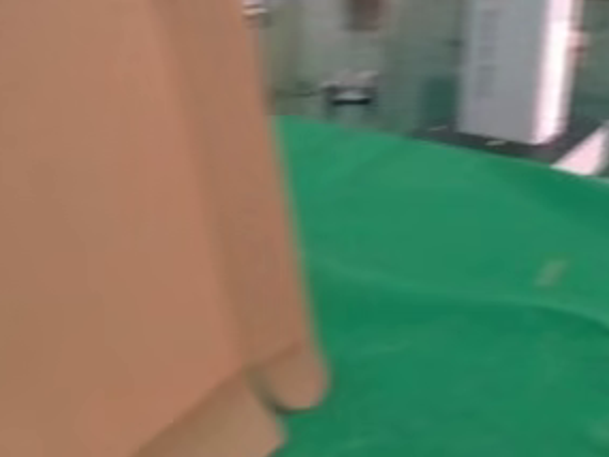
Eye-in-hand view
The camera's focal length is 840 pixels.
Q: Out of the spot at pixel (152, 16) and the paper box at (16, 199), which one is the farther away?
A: the spot at pixel (152, 16)
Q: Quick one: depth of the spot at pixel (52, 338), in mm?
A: about 377 millimeters
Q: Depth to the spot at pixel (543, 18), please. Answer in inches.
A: about 93.9 inches
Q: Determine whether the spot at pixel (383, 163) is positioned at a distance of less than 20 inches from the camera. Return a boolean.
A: false
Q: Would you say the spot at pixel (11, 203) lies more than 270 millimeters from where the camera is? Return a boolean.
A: true
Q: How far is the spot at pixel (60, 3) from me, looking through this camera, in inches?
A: about 14.7 inches
